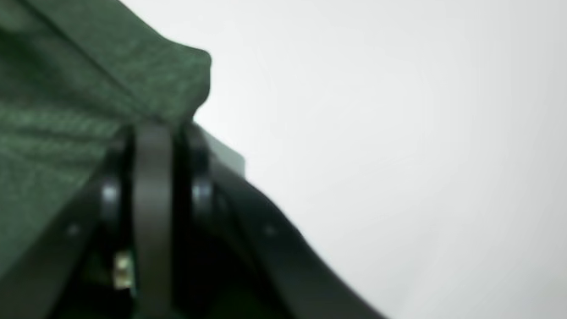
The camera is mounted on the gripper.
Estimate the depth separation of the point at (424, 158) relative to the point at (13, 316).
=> 6.1 in
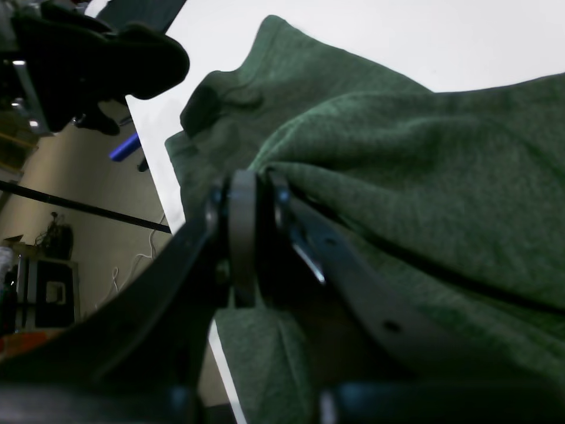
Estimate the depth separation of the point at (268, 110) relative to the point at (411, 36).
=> 2.1 in
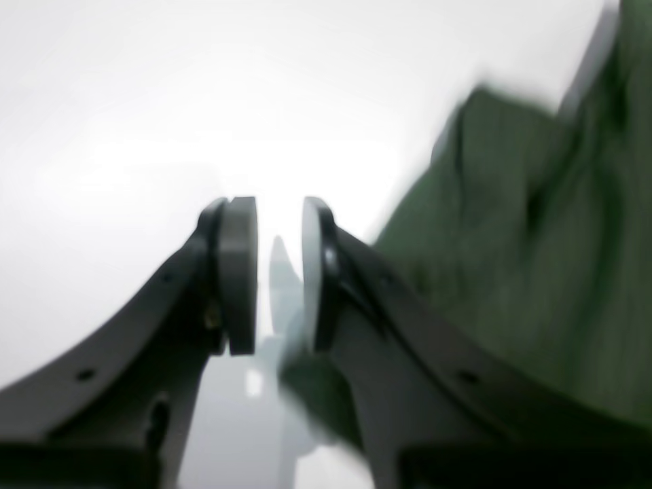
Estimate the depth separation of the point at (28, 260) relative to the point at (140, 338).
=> 4.9 in
